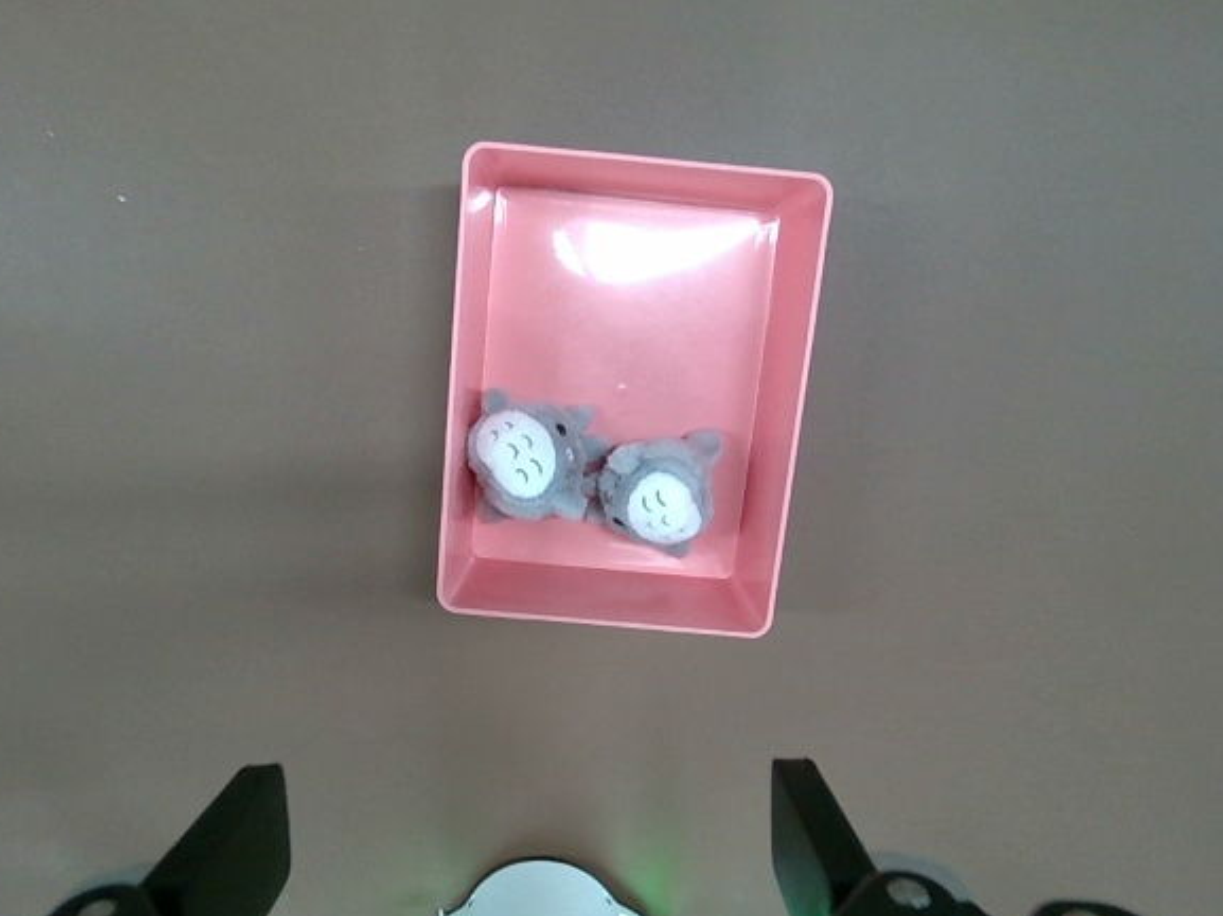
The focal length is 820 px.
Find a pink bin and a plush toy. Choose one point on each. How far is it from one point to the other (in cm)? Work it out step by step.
Pink bin: at (643, 291), depth ≈ 63.6 cm
Plush toy: at (528, 450), depth ≈ 59.3 cm
Gap in the image plane ≈ 15.1 cm
Depth gap = 63.6 - 59.3 = 4.3 cm
Straight-line distance = √(gap in the image plane² + depth gap²) = √(15.1² + 4.3²) = 15.7 cm
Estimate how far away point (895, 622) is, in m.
0.687
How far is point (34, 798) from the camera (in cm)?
73.0
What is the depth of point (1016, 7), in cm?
59.1
